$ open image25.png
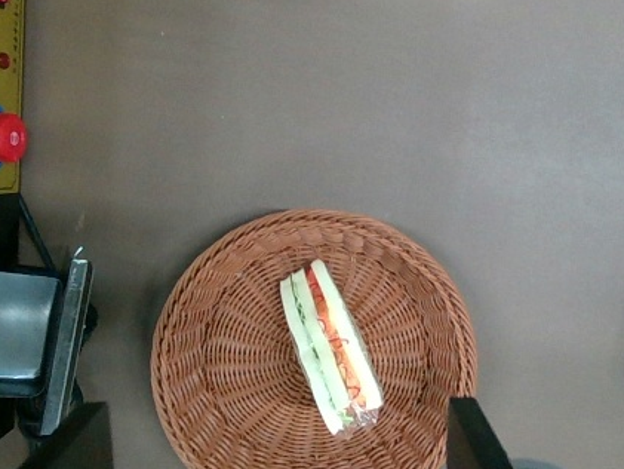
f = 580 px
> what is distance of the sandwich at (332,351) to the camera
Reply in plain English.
It's about 46.9 cm away.
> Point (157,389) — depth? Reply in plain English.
Around 52.8 cm.
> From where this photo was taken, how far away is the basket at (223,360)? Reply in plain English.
About 56.9 cm.
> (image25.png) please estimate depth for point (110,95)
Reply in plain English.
About 55.9 cm from the camera.
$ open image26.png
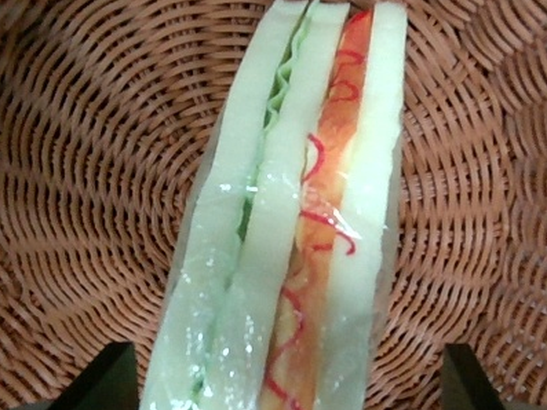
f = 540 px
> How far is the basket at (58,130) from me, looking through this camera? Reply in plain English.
It's 23.0 cm away.
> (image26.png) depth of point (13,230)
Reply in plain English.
That's 24.7 cm.
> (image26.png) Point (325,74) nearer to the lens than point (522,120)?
yes
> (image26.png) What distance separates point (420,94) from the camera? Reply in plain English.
Somewhere near 19.3 cm.
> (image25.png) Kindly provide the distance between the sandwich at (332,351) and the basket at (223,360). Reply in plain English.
Roughly 14.5 cm.
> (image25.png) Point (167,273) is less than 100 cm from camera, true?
yes
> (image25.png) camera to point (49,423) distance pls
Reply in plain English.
About 50.6 cm.
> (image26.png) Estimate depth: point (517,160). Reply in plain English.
It's about 19.8 cm away.
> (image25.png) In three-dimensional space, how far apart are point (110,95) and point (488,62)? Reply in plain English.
Somewhere around 36.4 cm.
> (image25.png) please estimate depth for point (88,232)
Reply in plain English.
It's roughly 57.4 cm from the lens.
